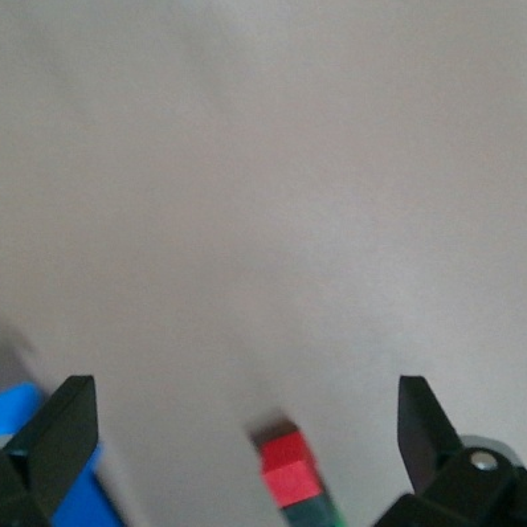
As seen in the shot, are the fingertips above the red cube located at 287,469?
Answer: Yes.
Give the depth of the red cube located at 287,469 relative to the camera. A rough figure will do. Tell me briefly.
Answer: 38 cm or so.
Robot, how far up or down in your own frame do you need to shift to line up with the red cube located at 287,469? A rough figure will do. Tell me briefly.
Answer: Around 15 cm down, I think.
